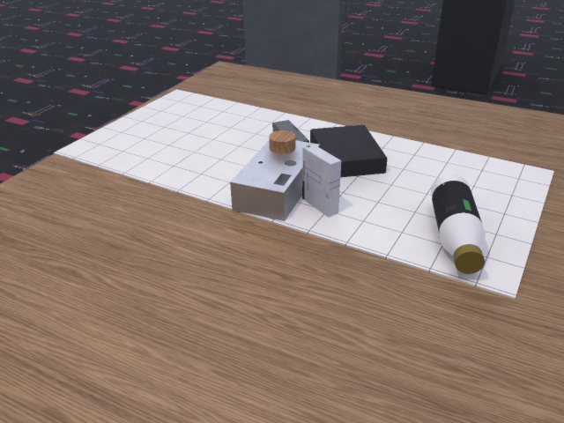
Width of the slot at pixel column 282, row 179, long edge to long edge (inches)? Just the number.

0.6

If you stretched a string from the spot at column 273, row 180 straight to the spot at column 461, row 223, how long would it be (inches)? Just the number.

9.1

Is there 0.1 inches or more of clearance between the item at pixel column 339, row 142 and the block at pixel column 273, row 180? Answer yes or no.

yes

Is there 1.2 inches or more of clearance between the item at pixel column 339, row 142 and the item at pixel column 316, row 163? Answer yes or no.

yes

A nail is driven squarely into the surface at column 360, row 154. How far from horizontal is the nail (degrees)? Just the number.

90

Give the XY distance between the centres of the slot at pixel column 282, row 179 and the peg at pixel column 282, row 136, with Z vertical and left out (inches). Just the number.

3.4

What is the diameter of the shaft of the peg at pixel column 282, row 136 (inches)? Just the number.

1.4

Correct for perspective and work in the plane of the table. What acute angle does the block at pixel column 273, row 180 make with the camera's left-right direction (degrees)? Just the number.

68

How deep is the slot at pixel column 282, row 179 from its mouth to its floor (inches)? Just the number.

0.5

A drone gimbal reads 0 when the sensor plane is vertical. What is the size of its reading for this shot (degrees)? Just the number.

34

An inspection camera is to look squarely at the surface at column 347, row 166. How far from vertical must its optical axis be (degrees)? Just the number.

88

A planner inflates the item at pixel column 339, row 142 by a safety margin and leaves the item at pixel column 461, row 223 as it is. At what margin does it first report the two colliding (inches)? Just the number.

3.8

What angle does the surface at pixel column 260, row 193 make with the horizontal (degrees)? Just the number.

90

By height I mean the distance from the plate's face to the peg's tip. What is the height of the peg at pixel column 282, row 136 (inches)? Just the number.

0.7

